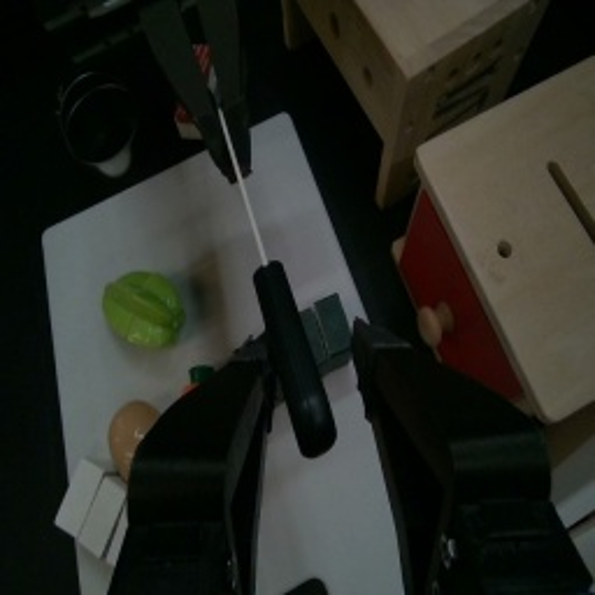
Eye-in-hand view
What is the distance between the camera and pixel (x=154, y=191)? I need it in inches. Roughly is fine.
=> 15 in
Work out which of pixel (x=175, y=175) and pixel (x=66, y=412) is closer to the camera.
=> pixel (x=66, y=412)
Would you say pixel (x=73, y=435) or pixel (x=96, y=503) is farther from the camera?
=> pixel (x=73, y=435)
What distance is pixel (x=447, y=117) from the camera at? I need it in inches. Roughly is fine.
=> 12 in
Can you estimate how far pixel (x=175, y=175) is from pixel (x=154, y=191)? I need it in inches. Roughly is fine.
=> 1 in
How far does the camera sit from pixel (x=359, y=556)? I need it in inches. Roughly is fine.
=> 11 in
